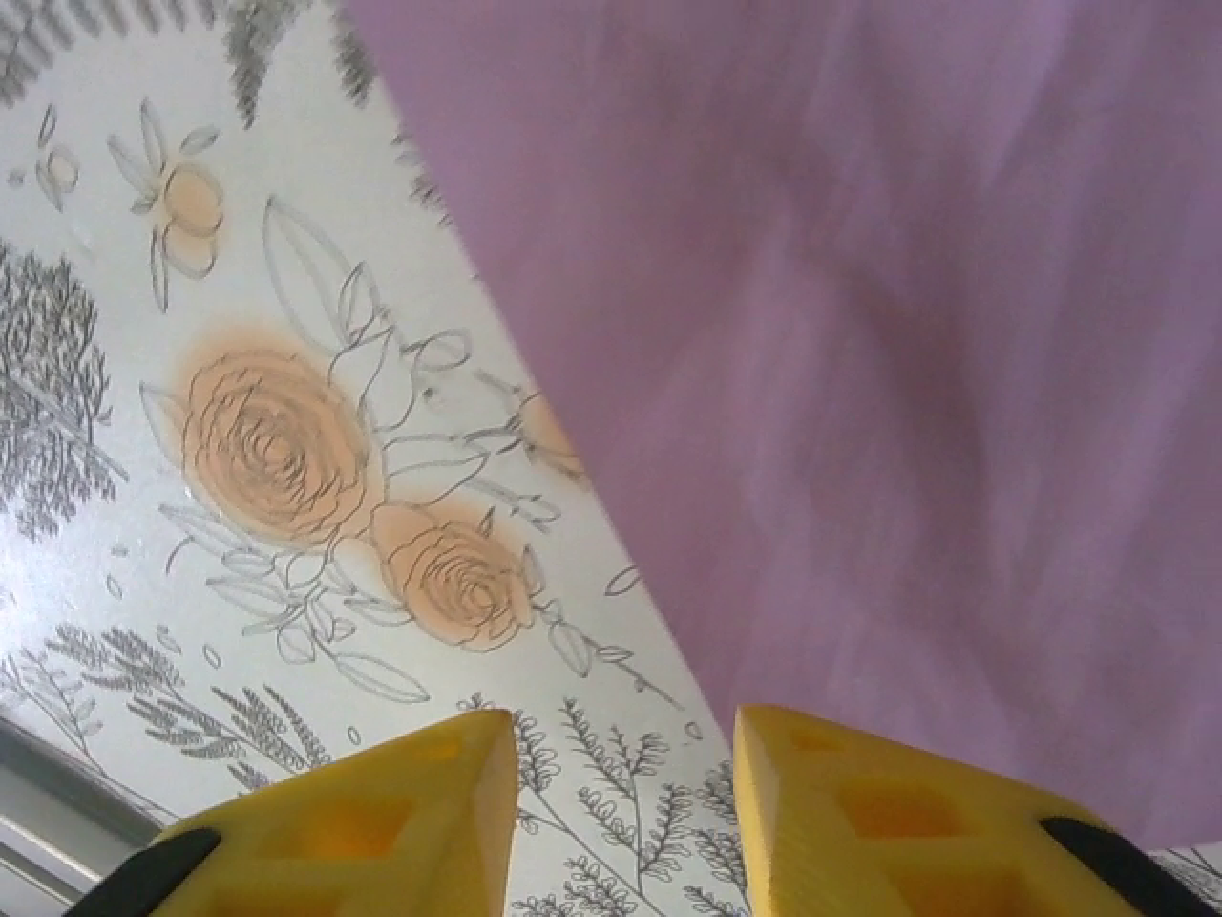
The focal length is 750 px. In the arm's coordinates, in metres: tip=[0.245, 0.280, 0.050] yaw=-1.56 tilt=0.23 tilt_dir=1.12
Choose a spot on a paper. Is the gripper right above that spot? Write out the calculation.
Paper: pixel (917, 344)
Where the gripper would land: (668, 591)
Error right in the picture ≈ 0.035 m
Error up in the picture ≈ 0.044 m
Picture right, in the arm's axes = (cos(yaw), sin(yaw)) = (cos(-1.56), sin(-1.56)) = (0.011, -1.000)
Picture up, in the arm's axes = (-sin(yaw), cos(yaw)) = (1.000, 0.011)
Move = error right * picture right + error up * picture up = 0.035 * (0.011, -1.000) + 0.044 * (1.000, 0.011) = (0.044, -0.035) m
New position = tip + move = (0.245, 0.280) + (0.044, -0.035) = (0.289, 0.245) m
Distance to move = sqrt(0.044^2 + (-0.035)^2) = 0.056 m
Lined up (within 0.02 m)? 0.056 >= 0.02, so no
